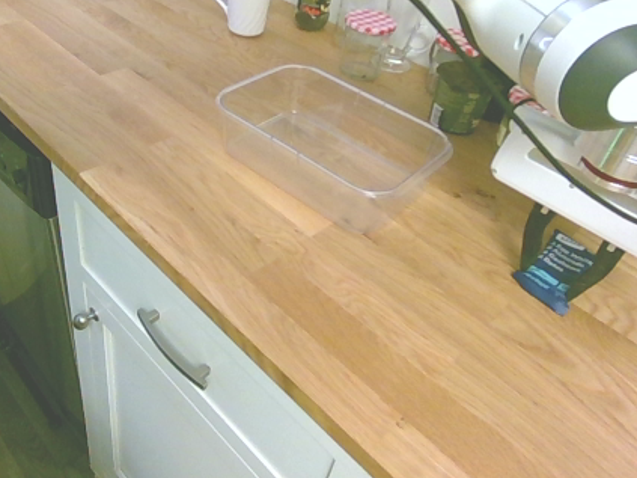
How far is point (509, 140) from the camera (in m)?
0.577
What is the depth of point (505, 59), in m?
0.464
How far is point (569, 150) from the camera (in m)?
0.535
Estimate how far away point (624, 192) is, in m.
0.515
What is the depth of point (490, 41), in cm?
47.7
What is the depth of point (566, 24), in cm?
40.8
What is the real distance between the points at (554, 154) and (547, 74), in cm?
16.1
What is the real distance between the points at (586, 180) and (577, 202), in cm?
2.4
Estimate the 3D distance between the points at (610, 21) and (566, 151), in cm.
17.6
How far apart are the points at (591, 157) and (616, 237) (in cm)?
8.7
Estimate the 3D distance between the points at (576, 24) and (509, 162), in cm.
20.6
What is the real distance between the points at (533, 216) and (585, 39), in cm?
24.8
